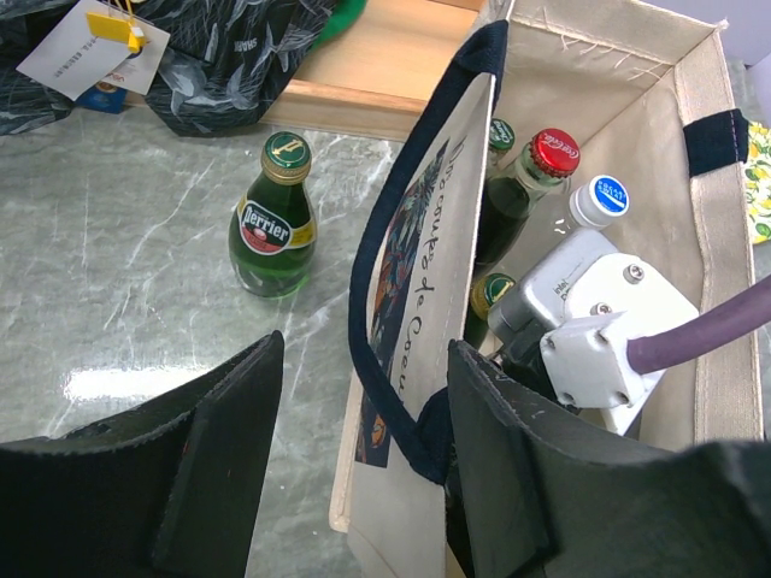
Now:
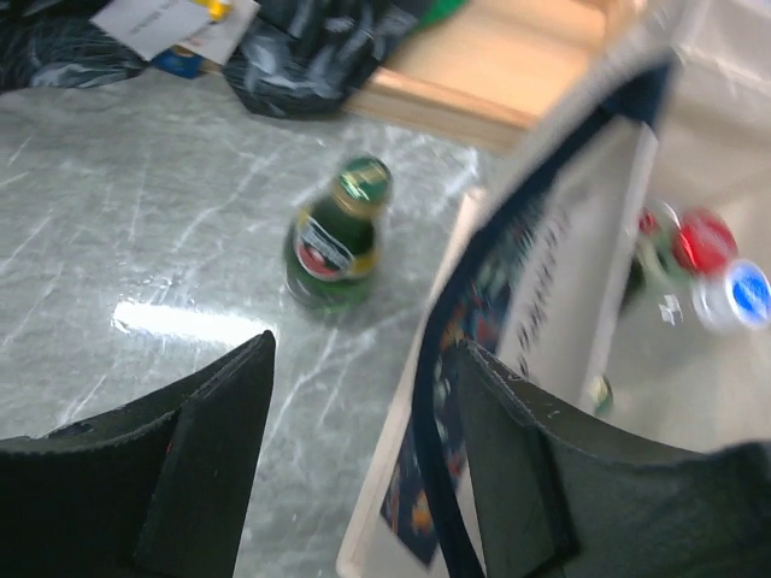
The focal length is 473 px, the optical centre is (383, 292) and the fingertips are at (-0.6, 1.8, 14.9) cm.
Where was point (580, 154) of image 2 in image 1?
[456, 111]
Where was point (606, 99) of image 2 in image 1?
[463, 61]
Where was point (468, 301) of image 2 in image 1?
[393, 258]
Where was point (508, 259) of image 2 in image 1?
[418, 213]
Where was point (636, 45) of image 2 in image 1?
[485, 20]
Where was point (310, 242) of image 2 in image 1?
[251, 222]
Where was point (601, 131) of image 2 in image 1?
[468, 89]
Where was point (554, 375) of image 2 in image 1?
[444, 277]
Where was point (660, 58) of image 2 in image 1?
[496, 24]
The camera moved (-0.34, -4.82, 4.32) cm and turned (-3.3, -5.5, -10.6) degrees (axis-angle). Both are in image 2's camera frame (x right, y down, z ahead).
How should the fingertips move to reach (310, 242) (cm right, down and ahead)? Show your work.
Same point in image 1: (251, 222)
Lens distortion: small
With the camera's turn undone = (251, 222) rotated by (3.3, 5.5, 10.6) degrees = (315, 177)
Shift in y = 177 - 242 = -65 px
Pixels from centre = 177 - 292 = -115 px
Depth = (focal length * move down - pixels from centre * move ahead) / shift = (473 * (-4.82) - (-115) * 4.32) / (-65) = (-2279.86 - (-496.8)) / (-65) = -1783.06 / (-65) = 27.4 cm
Right of the camera = (x - centre x) * depth / focal length = (310 - 383) * 27.4 / 473 = -4.2 cm
Down from the camera = (y - centre y) * depth / focal length = (242 - 292) * 27.4 / 473 = -2.9 cm
Offset = (right, down, depth) - fingertips = (-4.2, -2.9, 27.4) - (-0.6, 1.8, 14.9) = (-3.6, -4.7, 12.5) cm
If I closed now, would that point be between the fingertips? no
